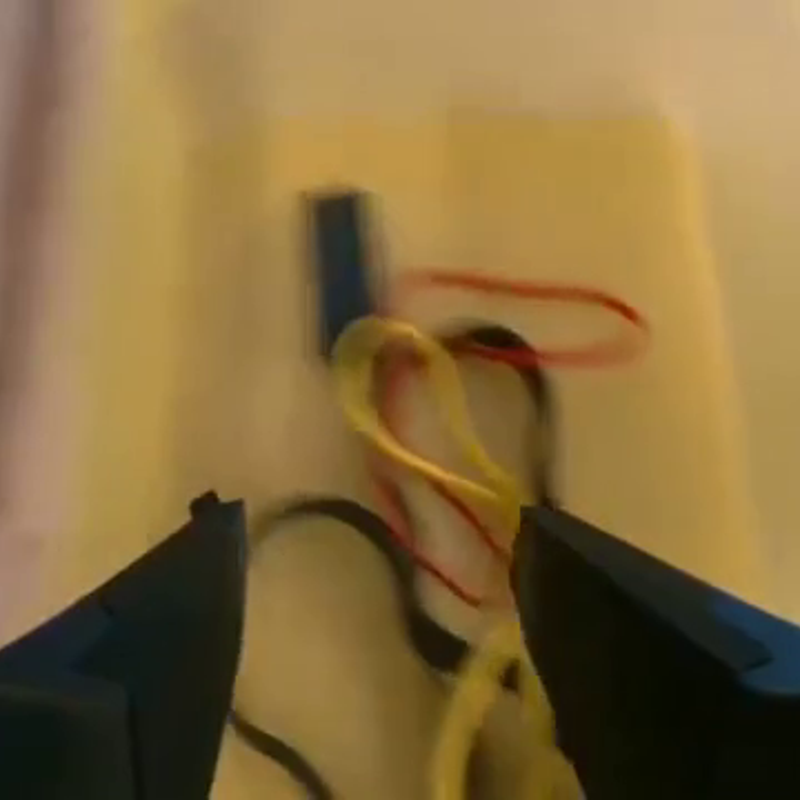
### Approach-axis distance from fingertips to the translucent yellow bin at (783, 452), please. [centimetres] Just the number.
9.1

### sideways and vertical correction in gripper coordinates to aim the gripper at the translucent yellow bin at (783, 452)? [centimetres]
right by 12.2, down by 3.0

